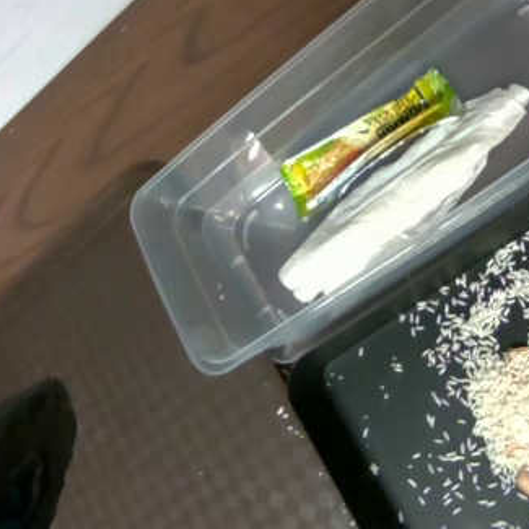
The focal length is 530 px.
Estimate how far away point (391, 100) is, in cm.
37.3
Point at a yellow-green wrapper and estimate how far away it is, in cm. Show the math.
Position in the image: (402, 116)
Opposite edges: (290, 193), (447, 82)
Size in the image = √((447 − 290)² + (193 − 82)²) = 192 px
Physical size ≈ 13.2 cm
Distance from the camera = focal length × physical size / size in the image = 530 × 13.2 / 192 = 36.4 cm
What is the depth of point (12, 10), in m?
0.441
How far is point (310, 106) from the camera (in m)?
0.362
